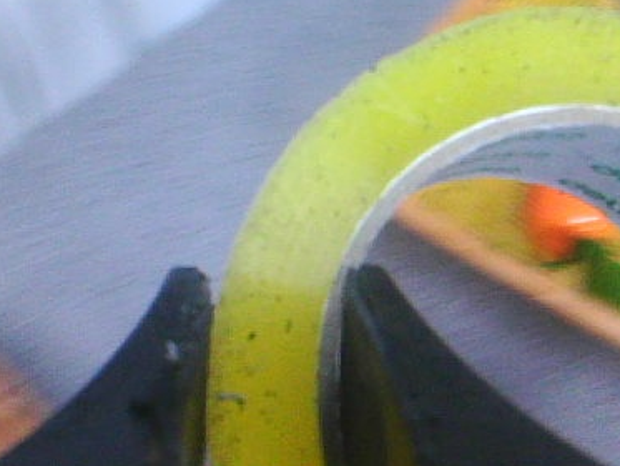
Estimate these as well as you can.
Input: In this picture, how far from the camera is the surface at x=93, y=217? In centimetres, please. Roughly is fine. Format: JSON
Output: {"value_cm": 44}
Input: How far is the surface at x=374, y=322 from where the picture was taken? In centimetres, please. Roughly is fine. Format: JSON
Output: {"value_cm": 9}
Input: So how far away from us is the surface at x=155, y=351 in this picture? In centimetres, please. Roughly is fine. Format: JSON
Output: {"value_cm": 9}
Input: Tell me if the surface at x=73, y=426 is farther away than the surface at x=63, y=118. Format: JSON
Output: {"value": false}
